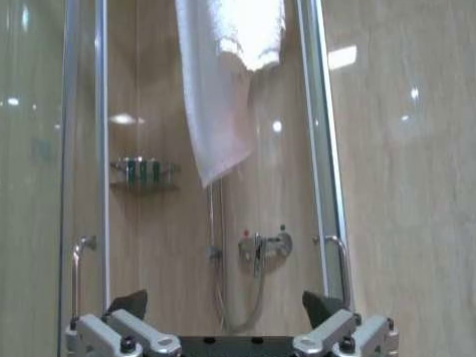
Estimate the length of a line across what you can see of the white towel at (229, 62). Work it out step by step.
True size ≈ 16.5 cm
Edges: (182, 67), (278, 58)
Apparent size = sqrt((278 - 182)^2 + (67 - 58)^2) = 96 px
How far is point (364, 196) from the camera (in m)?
1.131
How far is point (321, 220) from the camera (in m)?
0.824
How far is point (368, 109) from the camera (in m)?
1.163
